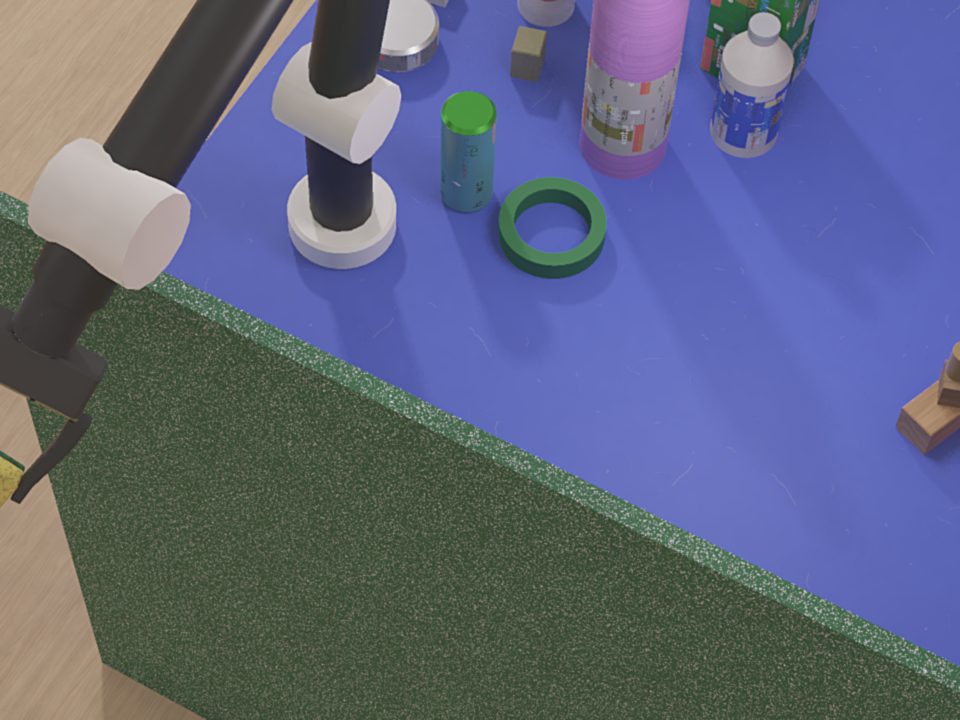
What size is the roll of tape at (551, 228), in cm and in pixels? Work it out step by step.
Physical span: about 10.3 cm
Edges: (499, 228), (605, 228)
Span in the image = 605 - 499 = 106 px
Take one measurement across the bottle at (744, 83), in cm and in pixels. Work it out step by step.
Physical span: about 6.6 cm
Edges: (719, 78), (786, 91)
Span in the image = sqrt((786 - 719)^2 + (91 - 78)^2) = 68 px
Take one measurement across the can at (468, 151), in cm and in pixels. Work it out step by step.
Physical span: about 5.2 cm
Edges: (440, 151), (494, 152)
Span in the image = sqrt((494 - 440)^2 + (152 - 151)^2) = 54 px
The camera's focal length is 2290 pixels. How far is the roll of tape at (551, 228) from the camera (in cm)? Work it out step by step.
Distance from the camera = focal length * physical span / span in the image = 2290 * 10.3 / 106 = 222.5 cm
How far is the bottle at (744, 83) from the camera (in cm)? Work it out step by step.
Distance from the camera = focal length * physical span / span in the image = 2290 * 6.6 / 68 = 222.3 cm
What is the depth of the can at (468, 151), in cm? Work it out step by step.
Distance from the camera = focal length * physical span / span in the image = 2290 * 5.2 / 54 = 220.5 cm
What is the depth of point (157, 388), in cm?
203.6
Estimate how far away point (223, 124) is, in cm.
231.6
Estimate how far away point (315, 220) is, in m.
2.214
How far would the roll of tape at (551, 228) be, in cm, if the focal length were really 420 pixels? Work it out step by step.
Distance from the camera = focal length * physical span / span in the image = 420 * 10.3 / 106 = 40.8 cm
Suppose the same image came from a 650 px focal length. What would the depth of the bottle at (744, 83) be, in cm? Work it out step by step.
Distance from the camera = focal length * physical span / span in the image = 650 * 6.6 / 68 = 63.1 cm
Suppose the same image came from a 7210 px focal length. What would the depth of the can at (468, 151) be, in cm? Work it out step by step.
Distance from the camera = focal length * physical span / span in the image = 7210 * 5.2 / 54 = 694.3 cm
